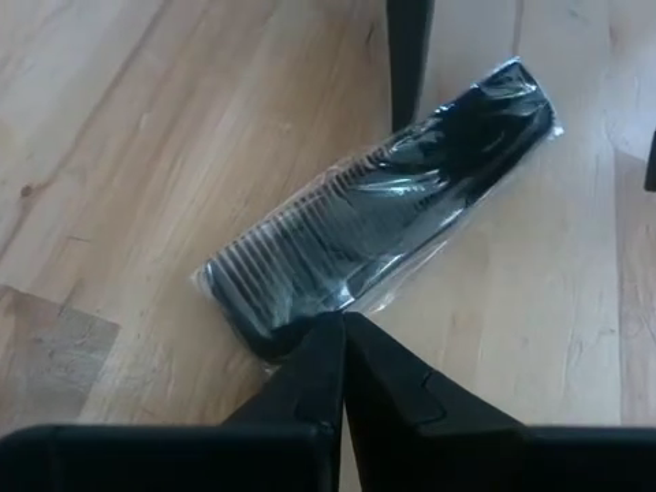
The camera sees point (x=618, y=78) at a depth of 0.133 meters.
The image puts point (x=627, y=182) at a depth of 0.121 meters.
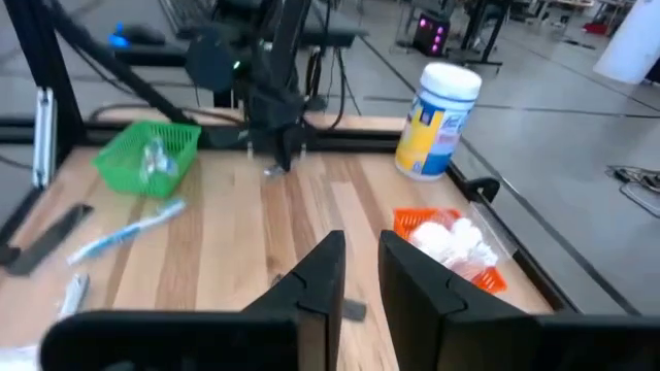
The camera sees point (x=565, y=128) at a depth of 3.516 meters.
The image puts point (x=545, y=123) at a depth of 3.531 meters.
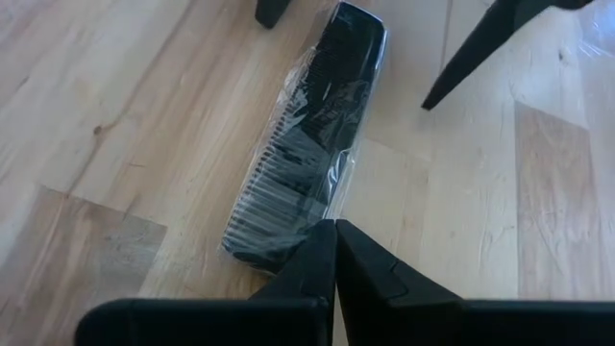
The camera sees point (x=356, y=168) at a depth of 0.099 meters.
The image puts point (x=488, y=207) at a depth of 0.106 meters.
